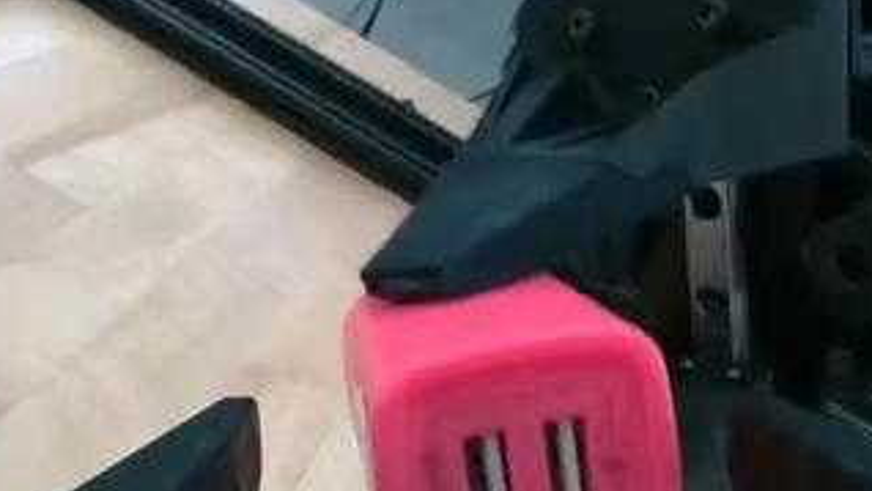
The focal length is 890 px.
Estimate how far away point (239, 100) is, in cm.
51.4
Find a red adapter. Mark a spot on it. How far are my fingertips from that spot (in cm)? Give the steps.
Where the fingertips would meet: at (492, 426), depth ≈ 11.0 cm
Red adapter: at (516, 412), depth ≈ 9.4 cm
Ahead = object depth − fingertip depth = 9.4 − 11.0 = -1.6 cm
Right of the fingertips ≈ 0.1 cm
Down from the fingertips ≈ -0.4 cm
Total distance = √(ahead² + right² + down²) = √((-1.6)² + 0.1² + (-0.4)²) = 1.7 cm
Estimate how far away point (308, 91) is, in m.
0.52
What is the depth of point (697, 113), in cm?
13.1
